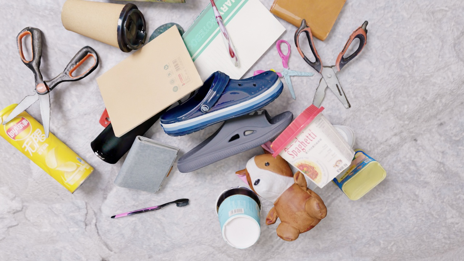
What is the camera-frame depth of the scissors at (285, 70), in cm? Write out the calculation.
Opposite edges: (275, 46), (313, 74)
Actual size across the line of sight: about 10.1 cm
Size in pixels = sqrt((313 - 275)^2 + (74 - 46)^2) = 47 px
Focal length: about 330 px
Distance = focal length * actual size / size in pixels = 330 * 10.1 / 47 = 70.9 cm
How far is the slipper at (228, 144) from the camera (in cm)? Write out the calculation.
Opposite edges: (178, 159), (293, 116)
Actual size across the line of sight: about 25.6 cm
Size in pixels = sqrt((293 - 178)^2 + (159 - 116)^2) = 123 px
Distance = focal length * actual size / size in pixels = 330 * 25.6 / 123 = 68.7 cm
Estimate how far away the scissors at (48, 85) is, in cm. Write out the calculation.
Opposite edges: (34, 27), (3, 124)
Actual size across the line of sight: about 20.4 cm
Size in pixels = sqrt((34 - 3)^2 + (124 - 27)^2) = 102 px
Distance = focal length * actual size / size in pixels = 330 * 20.4 / 102 = 66.0 cm
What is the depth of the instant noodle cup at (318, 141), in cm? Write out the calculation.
Opposite edges: (290, 123), (340, 173)
Actual size across the line of sight: about 13.4 cm
Size in pixels = sqrt((340 - 290)^2 + (173 - 123)^2) = 71 px
Distance = focal length * actual size / size in pixels = 330 * 13.4 / 71 = 62.3 cm
